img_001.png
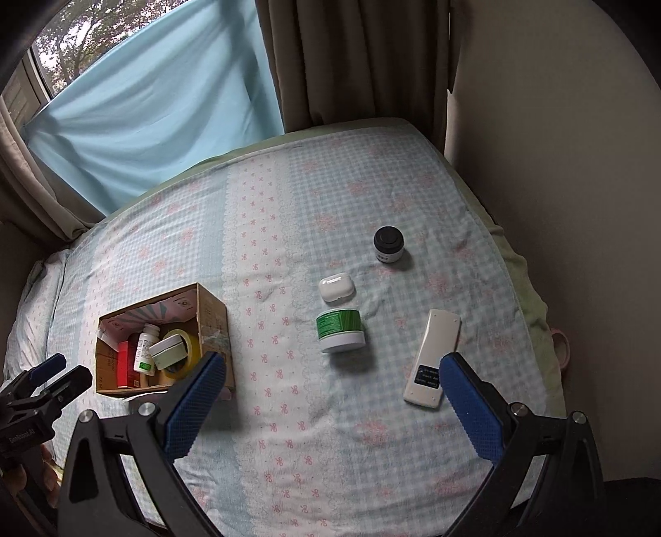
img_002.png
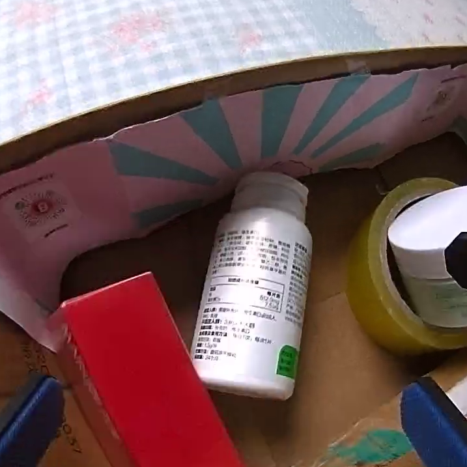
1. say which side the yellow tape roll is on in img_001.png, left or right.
left
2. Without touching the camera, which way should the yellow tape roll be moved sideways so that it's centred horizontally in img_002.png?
left
